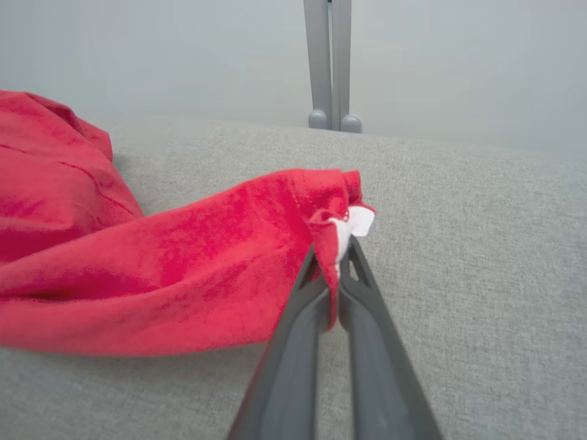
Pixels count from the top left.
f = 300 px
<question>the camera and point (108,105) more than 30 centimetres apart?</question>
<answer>Yes</answer>
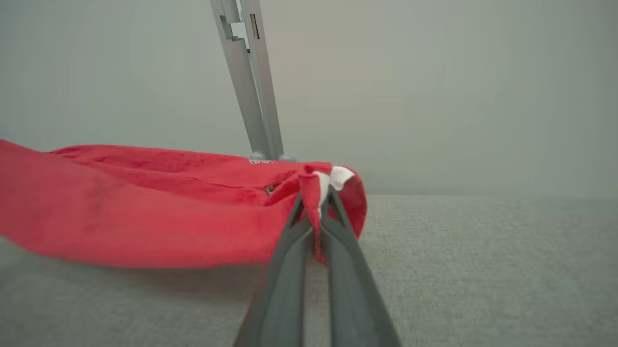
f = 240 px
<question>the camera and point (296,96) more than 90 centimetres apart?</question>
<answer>No</answer>
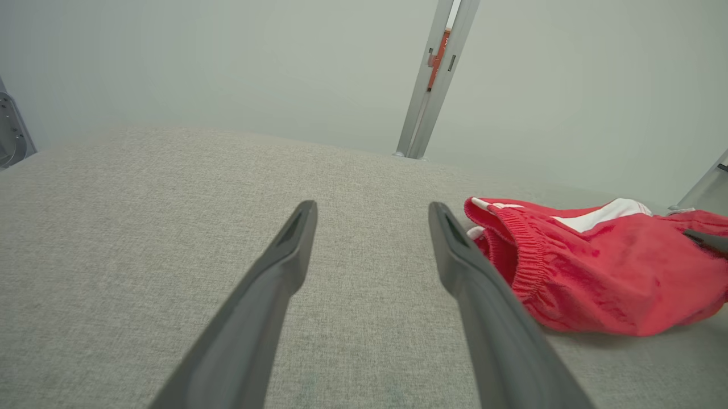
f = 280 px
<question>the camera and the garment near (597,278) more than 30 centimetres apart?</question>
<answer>No</answer>
